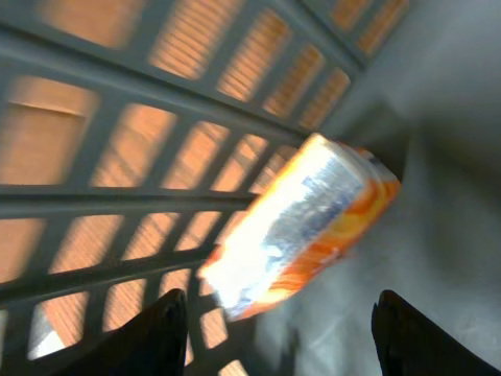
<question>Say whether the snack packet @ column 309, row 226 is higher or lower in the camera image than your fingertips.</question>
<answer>Higher</answer>
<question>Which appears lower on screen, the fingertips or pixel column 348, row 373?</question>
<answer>Pixel column 348, row 373</answer>
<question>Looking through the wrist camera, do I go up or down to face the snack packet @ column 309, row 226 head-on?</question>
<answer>Up</answer>
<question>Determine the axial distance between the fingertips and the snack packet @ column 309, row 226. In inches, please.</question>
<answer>0.6 inches</answer>
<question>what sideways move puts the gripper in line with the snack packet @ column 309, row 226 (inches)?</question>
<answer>Right: 0.4 inches</answer>
